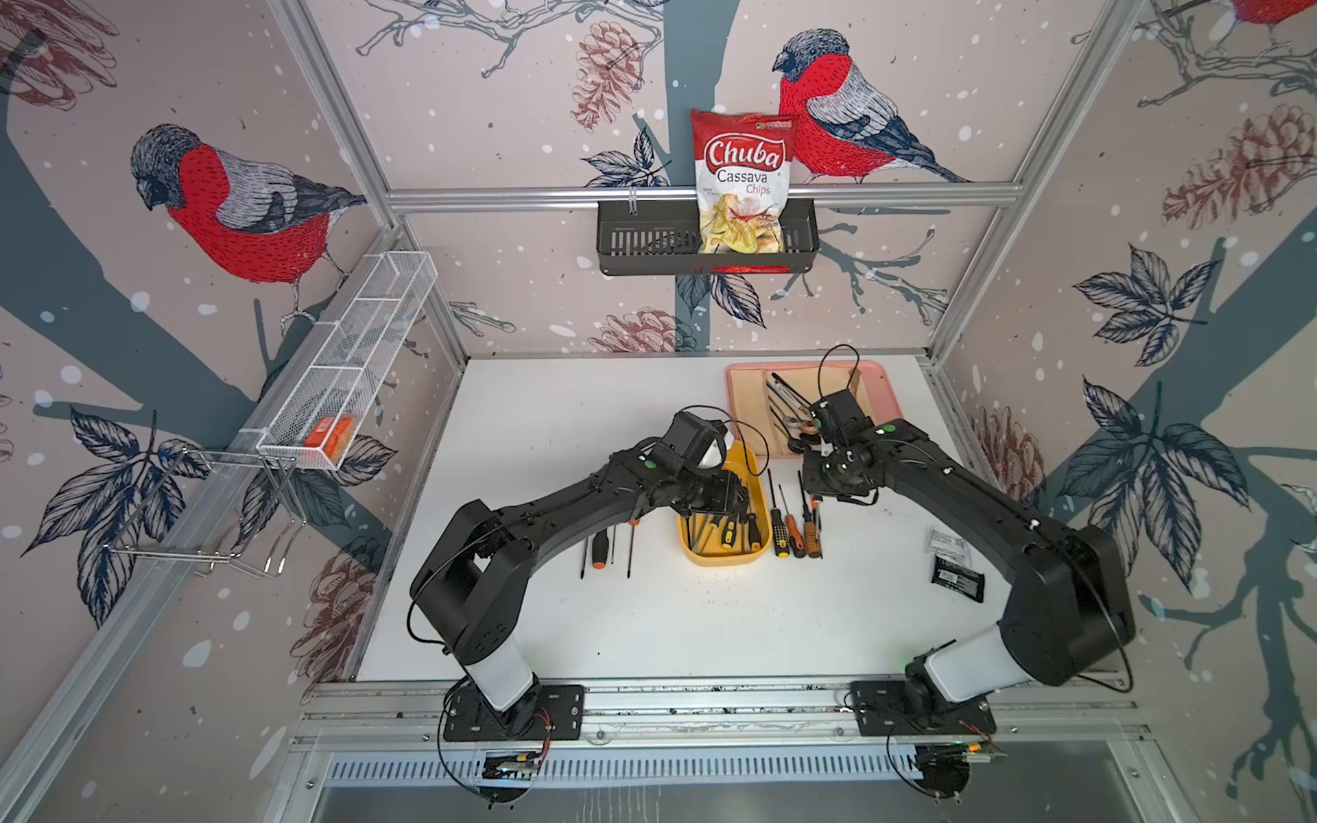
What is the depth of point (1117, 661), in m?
0.825
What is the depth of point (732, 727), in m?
0.736
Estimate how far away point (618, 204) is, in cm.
93.8
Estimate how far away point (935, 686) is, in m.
0.640
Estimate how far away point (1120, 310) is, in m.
0.762
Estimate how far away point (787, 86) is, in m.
0.842
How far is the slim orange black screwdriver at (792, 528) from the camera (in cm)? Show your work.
Physical size ≈ 11.7 cm
Endpoints: (782, 499), (801, 558)
Apparent size = sqrt((801 - 782)^2 + (558 - 499)^2) = 62 px
Focal length ≈ 500 px
Depth = focal length * physical size / apparent size = 500 * 11.7 / 62 = 94.4 cm
